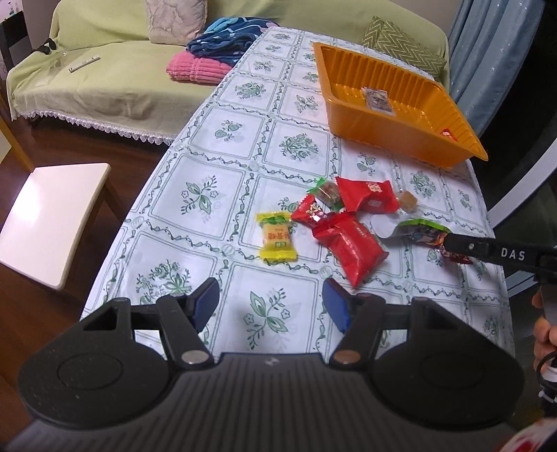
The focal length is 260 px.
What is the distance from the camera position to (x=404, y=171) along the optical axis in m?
0.311

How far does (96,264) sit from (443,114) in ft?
4.112

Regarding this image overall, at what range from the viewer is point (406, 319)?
0.082 metres

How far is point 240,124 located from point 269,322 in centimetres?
23.6

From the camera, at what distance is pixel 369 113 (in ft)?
0.853

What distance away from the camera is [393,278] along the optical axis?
0.747 ft

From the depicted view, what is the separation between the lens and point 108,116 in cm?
110.5

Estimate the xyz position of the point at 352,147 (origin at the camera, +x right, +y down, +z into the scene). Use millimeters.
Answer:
(105, -94, 317)

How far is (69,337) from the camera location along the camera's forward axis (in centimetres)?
5.5

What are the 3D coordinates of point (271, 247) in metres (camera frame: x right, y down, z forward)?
(0.000, 0.023, 0.222)

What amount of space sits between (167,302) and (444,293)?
0.265 m

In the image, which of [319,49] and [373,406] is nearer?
[373,406]

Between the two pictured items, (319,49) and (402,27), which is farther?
(402,27)

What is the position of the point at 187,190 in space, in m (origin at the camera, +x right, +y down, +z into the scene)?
(-0.083, -0.029, 0.247)

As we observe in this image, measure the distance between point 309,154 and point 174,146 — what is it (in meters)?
0.157

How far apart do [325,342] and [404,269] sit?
0.113 metres

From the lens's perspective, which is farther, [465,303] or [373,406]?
[465,303]

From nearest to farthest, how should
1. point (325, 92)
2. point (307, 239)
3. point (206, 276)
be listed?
point (206, 276) < point (307, 239) < point (325, 92)

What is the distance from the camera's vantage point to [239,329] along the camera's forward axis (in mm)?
188

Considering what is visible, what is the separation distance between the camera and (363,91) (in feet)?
1.271

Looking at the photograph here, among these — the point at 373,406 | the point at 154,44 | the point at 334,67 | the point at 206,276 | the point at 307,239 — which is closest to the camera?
the point at 373,406

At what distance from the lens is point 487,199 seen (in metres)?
1.054

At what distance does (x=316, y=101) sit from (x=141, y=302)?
0.357m
